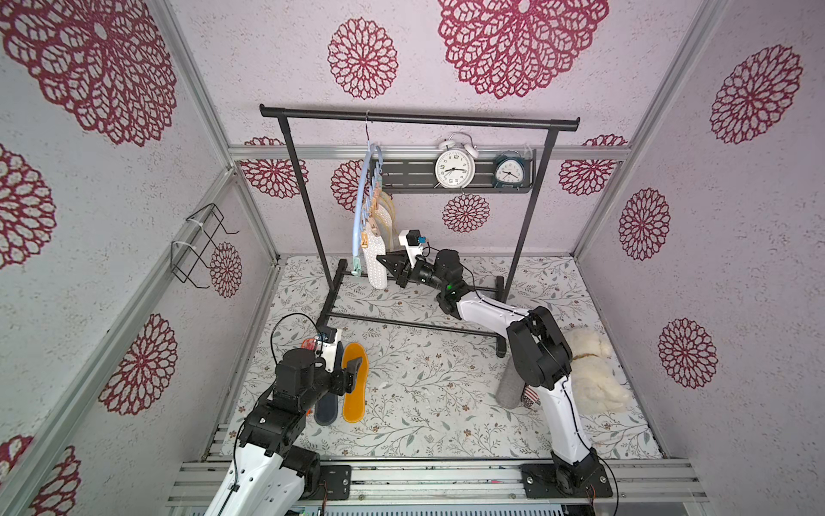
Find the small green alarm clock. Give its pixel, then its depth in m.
(510, 172), 0.915 m
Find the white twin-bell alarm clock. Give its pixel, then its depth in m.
(455, 166), 0.891 m
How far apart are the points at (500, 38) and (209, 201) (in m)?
0.84
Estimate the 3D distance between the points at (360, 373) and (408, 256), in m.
0.38
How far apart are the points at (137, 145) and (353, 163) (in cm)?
51.8
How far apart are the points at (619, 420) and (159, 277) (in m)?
1.16
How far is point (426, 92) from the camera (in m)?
0.84
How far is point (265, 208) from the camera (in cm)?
110.7
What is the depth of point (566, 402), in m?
0.61
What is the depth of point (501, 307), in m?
0.67
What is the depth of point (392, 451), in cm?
80.3
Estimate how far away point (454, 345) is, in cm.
99.3
